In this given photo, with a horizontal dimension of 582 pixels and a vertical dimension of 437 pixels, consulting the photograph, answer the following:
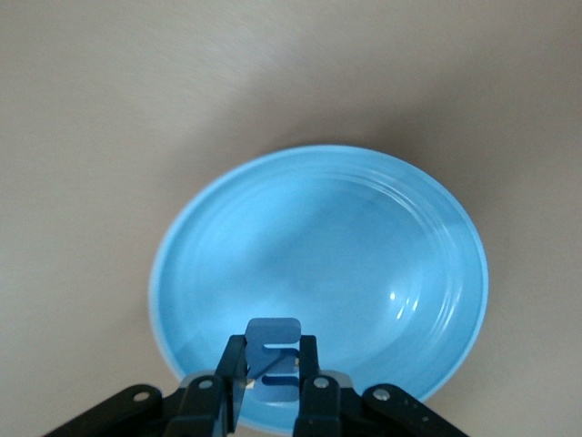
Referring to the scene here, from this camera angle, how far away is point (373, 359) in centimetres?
24.2

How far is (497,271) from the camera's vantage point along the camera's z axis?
0.756 feet

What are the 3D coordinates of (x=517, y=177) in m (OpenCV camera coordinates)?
(0.134, -0.027, 0.209)

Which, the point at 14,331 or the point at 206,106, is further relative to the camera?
the point at 14,331

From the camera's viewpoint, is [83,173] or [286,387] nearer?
[286,387]

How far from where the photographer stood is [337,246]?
214 millimetres

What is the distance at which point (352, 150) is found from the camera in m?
0.18

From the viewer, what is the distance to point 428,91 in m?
0.19

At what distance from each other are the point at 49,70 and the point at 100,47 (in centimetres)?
3.0

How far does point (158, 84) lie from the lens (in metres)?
0.19

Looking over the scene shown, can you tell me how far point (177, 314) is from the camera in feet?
0.71

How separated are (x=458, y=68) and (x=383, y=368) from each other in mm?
192

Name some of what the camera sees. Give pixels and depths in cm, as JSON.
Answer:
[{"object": "blue plate", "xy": [318, 264], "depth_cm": 21.7}]

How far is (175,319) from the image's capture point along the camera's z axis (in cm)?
21.5

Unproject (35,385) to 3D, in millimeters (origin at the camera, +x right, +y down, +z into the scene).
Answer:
(-186, 117, 252)

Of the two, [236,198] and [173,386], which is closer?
[236,198]

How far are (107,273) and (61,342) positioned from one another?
0.220ft

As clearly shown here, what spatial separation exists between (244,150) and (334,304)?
0.11 m
